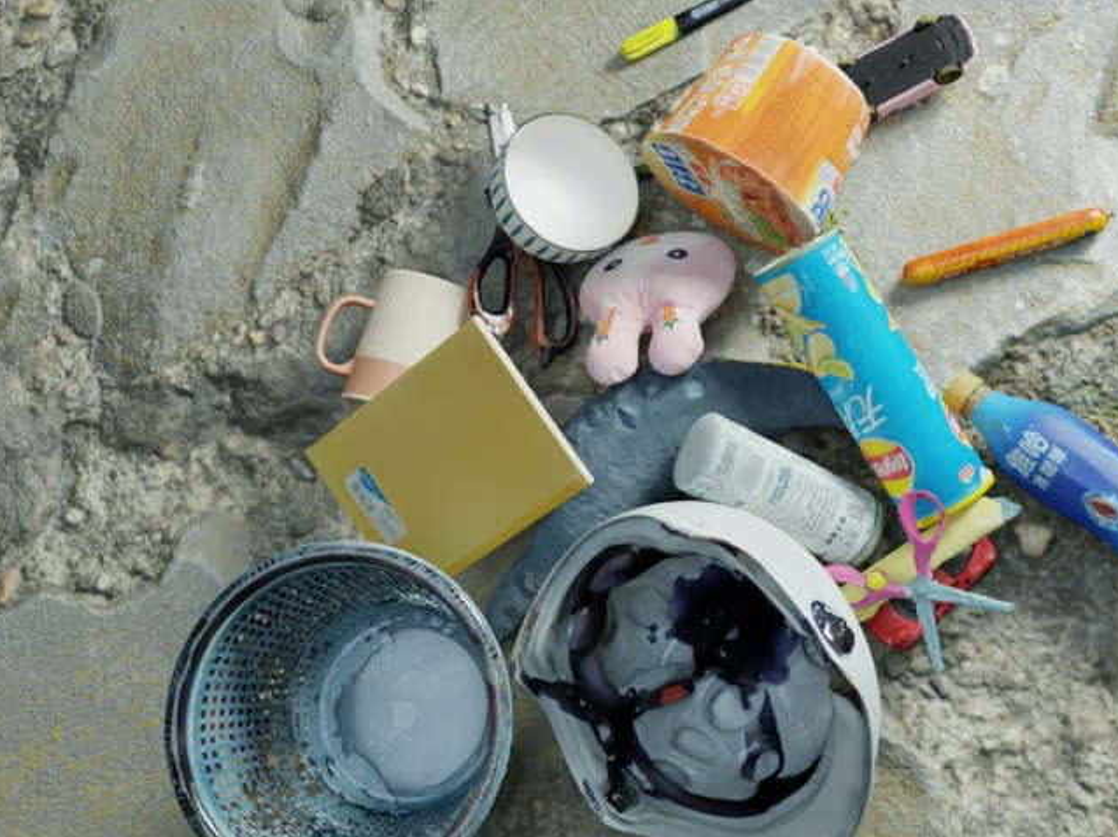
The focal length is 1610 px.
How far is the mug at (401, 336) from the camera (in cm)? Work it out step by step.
Edge pixels: (326, 370), (444, 279)
Physical size across the view ≈ 11.5 cm
Apparent size = sqrt((444 - 326)^2 + (370 - 279)^2) = 149 px
Depth = focal length * physical size / apparent size = 1610 * 11.5 / 149 = 124.3 cm
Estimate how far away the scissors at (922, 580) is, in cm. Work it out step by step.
Edge pixels: (826, 571), (1019, 506)
Physical size across the view ≈ 13.9 cm
Apparent size = sqrt((1019 - 826)^2 + (571 - 506)^2) = 204 px
Depth = focal length * physical size / apparent size = 1610 * 13.9 / 204 = 109.7 cm
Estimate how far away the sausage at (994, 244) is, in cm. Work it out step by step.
Edge pixels: (902, 276), (1111, 216)
Physical size across the view ≈ 16.1 cm
Apparent size = sqrt((1111 - 902)^2 + (276 - 216)^2) = 217 px
Depth = focal length * physical size / apparent size = 1610 * 16.1 / 217 = 119.5 cm
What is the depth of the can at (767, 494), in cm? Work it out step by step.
Edge pixels: (680, 445), (879, 543)
Physical size across the view ≈ 15.5 cm
Apparent size = sqrt((879 - 680)^2 + (543 - 445)^2) = 222 px
Depth = focal length * physical size / apparent size = 1610 * 15.5 / 222 = 112.4 cm
